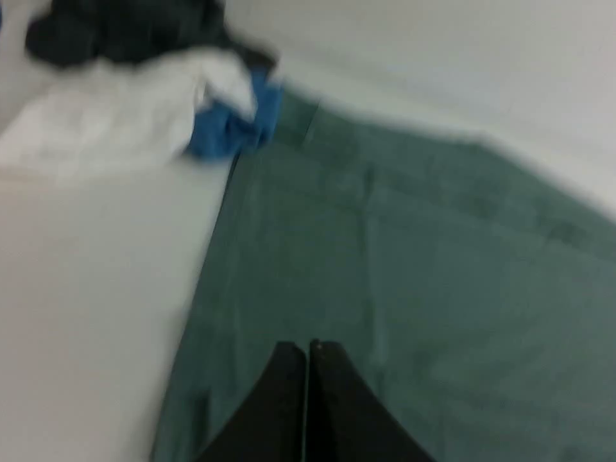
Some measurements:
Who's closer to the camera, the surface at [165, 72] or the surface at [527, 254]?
Between the surface at [165, 72] and the surface at [527, 254], the one that comes first in depth is the surface at [165, 72].
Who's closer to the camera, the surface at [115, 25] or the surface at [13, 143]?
Between the surface at [115, 25] and the surface at [13, 143], the one that comes first in depth is the surface at [13, 143].
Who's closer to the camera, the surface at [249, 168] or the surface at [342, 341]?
Between the surface at [249, 168] and the surface at [342, 341], the one that comes first in depth is the surface at [342, 341].
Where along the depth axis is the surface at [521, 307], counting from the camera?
Seen from the camera, the surface at [521, 307] lies at a depth of 567mm.
